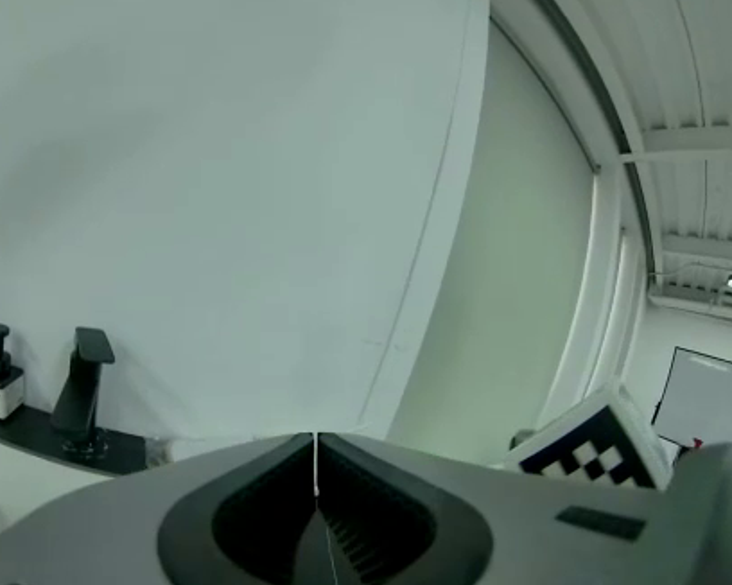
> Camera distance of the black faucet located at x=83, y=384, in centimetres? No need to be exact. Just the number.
22
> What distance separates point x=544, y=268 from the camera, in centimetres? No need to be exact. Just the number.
126
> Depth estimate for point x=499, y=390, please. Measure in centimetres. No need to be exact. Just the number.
116
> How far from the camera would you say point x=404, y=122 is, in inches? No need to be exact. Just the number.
21
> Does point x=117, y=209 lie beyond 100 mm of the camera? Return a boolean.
true
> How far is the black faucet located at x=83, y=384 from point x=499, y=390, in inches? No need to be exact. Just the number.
55
